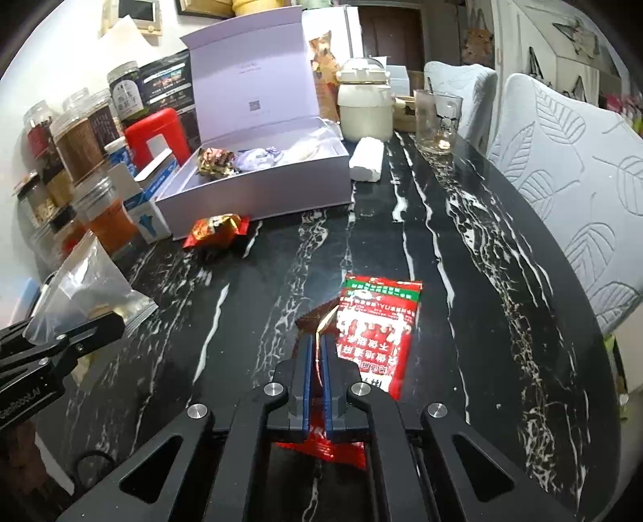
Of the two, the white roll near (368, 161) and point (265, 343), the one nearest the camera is point (265, 343).
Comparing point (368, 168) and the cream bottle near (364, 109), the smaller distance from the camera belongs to point (368, 168).
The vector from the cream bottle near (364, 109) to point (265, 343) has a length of 382 mm.
